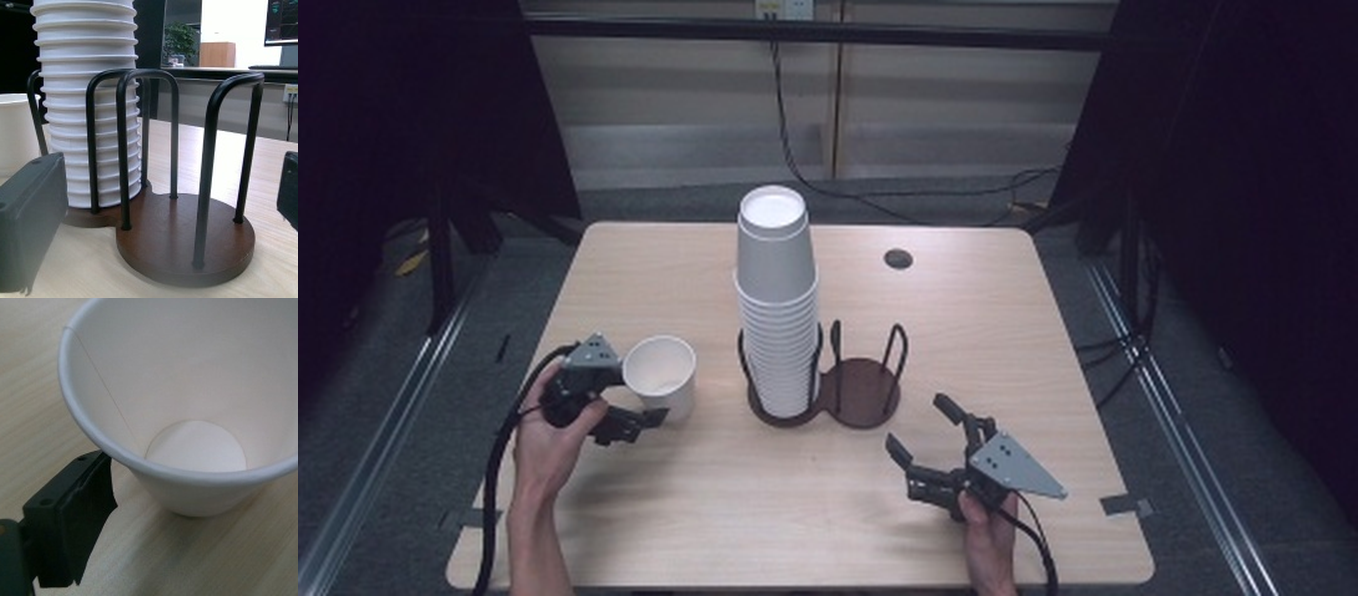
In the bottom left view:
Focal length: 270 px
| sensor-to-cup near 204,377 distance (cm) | 12.1 |
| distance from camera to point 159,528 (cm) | 14.6 |
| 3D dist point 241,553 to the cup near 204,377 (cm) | 9.1 |
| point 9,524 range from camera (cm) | 6.8 |
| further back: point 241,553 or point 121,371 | point 241,553 |
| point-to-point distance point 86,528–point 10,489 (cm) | 10.6 |
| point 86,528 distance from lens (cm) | 8.0 |
